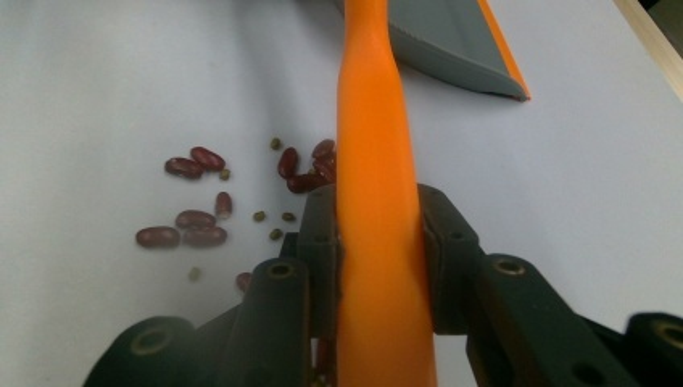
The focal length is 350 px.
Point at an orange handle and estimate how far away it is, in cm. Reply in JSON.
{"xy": [385, 342], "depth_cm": 7.3}
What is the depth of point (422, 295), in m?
0.078
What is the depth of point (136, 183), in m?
0.145
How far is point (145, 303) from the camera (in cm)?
12.6
